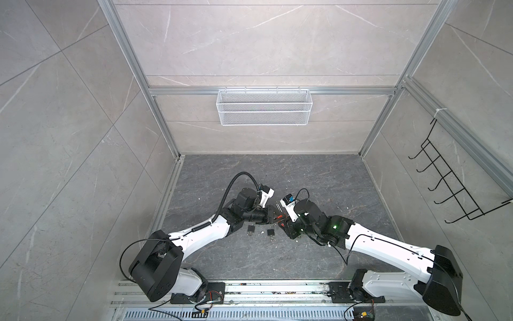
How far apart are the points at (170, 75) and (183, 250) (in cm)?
79.9
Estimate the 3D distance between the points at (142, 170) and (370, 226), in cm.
111.7
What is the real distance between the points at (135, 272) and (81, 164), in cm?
41.2
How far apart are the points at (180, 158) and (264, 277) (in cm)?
86.1
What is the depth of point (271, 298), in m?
0.740
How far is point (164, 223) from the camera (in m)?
0.945
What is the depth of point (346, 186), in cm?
107.9
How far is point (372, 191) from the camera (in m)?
1.066
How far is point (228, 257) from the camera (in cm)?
83.9
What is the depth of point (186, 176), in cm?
112.5
